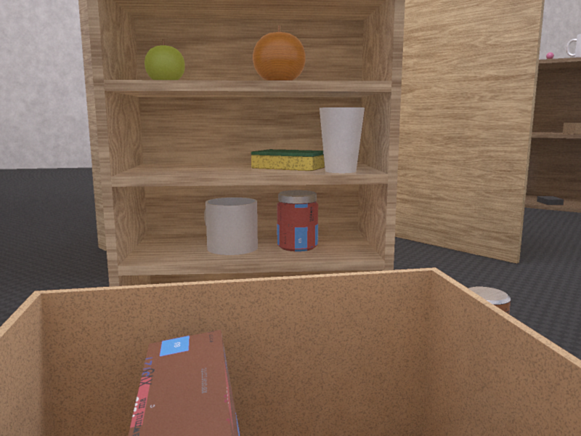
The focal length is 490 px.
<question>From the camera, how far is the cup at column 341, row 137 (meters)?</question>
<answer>0.752</answer>
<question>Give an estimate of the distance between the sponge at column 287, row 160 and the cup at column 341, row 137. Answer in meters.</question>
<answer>0.104</answer>
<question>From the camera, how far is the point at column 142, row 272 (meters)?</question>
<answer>0.756</answer>
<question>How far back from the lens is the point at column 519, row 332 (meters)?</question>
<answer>0.374</answer>
